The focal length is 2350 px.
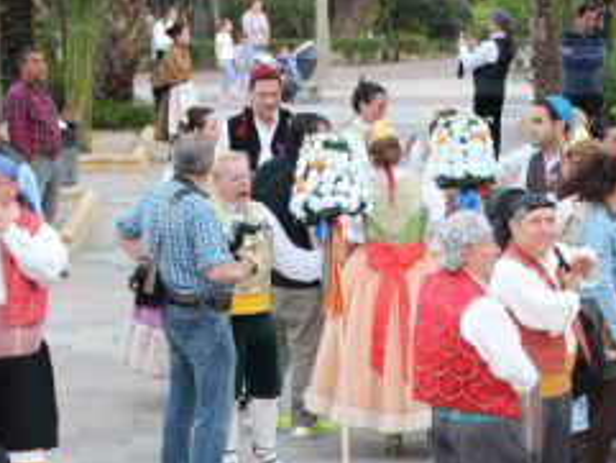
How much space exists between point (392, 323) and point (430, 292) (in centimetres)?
327

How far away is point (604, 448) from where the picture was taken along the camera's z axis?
1060cm

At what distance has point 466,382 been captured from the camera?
8.28 meters

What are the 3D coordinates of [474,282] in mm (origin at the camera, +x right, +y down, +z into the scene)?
(594, 182, 8390)

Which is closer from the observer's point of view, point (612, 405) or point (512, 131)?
point (612, 405)

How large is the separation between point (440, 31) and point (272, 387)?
48.6 meters

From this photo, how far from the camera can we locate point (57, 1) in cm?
2854

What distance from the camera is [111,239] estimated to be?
68.2ft

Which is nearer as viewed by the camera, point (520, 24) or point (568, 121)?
point (568, 121)

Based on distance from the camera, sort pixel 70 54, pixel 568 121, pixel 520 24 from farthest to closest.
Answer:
1. pixel 520 24
2. pixel 70 54
3. pixel 568 121

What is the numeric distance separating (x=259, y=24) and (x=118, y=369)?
2473 centimetres

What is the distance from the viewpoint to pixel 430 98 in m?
38.9

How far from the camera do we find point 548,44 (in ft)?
97.4

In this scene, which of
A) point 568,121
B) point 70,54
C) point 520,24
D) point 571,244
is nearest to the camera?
point 571,244

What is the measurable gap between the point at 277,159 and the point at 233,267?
8.43 ft

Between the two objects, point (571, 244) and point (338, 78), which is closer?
point (571, 244)

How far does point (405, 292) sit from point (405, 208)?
43 centimetres

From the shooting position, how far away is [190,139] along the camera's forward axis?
1042 centimetres

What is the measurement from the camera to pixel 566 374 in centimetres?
891

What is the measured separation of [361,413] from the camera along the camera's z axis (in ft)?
38.0

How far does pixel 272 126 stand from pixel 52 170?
4627 mm

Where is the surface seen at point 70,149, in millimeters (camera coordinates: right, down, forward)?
(-2387, -819, 23797)

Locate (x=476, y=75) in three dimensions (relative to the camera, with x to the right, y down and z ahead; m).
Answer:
(1.91, -1.76, 26.63)
